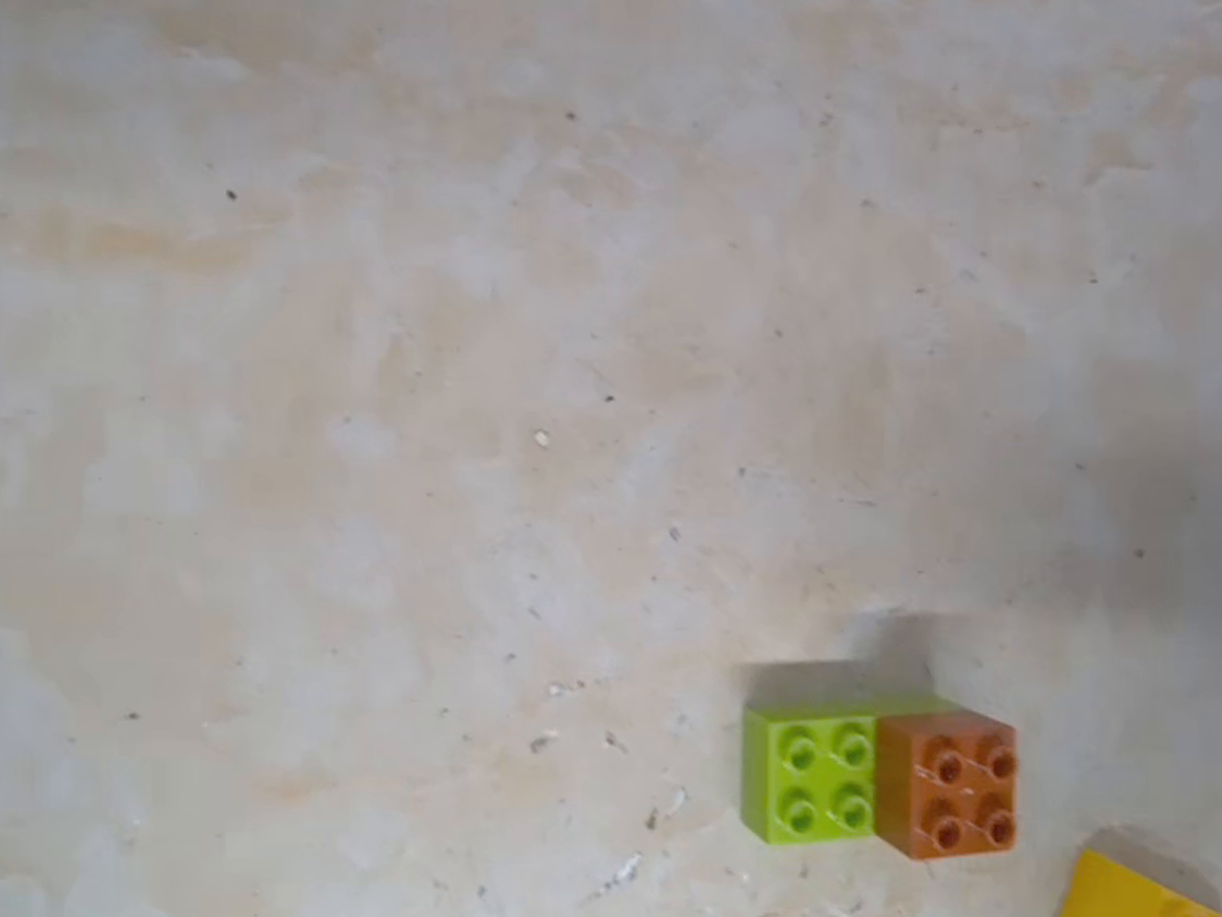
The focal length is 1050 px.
Operator: how wide the square lime-green brick located at <805, 750> is?
1) 1.5 centimeters
2) 2.4 centimeters
3) 3.6 centimeters
Robot: 3
